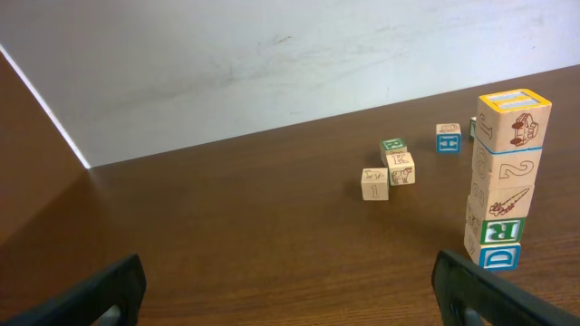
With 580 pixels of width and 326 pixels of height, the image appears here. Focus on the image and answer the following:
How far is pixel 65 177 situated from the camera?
2.082 feet

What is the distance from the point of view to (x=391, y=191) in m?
0.371

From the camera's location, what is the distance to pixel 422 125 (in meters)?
0.493

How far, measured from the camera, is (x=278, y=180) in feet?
1.493

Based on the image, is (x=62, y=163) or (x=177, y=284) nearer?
(x=177, y=284)

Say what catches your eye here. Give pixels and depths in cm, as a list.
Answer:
- white wall (273, 63): 56.6 cm

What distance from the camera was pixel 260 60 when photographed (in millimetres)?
564

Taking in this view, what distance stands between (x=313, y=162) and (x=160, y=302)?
0.933ft

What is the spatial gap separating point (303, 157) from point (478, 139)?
0.311 m

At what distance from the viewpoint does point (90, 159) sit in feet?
2.261

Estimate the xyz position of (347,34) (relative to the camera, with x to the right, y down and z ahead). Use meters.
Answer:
(0.102, -0.236, 0.537)

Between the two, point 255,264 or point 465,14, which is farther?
point 465,14

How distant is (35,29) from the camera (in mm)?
549

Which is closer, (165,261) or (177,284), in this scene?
(177,284)

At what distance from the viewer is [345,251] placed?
0.309m

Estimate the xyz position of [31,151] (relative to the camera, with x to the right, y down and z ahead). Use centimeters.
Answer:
(-51.4, -2.4, 57.4)

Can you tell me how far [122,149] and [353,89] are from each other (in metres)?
0.532

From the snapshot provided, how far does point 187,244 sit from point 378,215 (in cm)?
24.3
